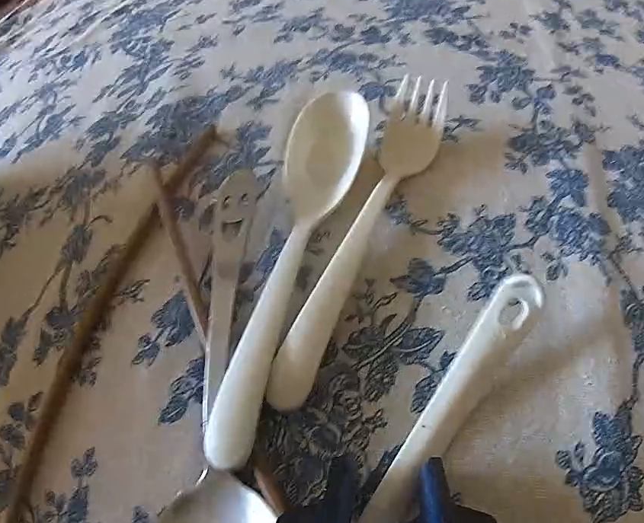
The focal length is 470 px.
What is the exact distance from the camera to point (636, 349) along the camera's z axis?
0.428 feet

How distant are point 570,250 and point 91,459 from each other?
0.603ft

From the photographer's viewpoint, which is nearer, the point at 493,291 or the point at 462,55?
the point at 493,291

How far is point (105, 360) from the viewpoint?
0.153 metres

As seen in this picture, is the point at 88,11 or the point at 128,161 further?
the point at 88,11

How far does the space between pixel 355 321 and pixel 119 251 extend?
0.104 meters

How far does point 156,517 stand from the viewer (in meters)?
0.118

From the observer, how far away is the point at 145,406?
0.141 meters

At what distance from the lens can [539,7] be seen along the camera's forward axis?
30.0cm

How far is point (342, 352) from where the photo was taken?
0.470ft

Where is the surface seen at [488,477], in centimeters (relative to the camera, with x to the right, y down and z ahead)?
(4.6, 5.9, 11.4)

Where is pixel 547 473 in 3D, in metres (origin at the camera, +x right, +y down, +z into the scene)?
(0.064, 0.059, 0.112)

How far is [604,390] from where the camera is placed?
124 mm

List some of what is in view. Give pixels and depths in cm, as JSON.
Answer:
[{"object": "white ladle-shaped spoon", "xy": [465, 358], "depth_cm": 12.9}]

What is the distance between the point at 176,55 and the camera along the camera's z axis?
11.32 inches

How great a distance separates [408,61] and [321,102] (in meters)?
0.084

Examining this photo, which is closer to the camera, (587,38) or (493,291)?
(493,291)

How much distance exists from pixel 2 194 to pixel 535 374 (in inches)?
11.26
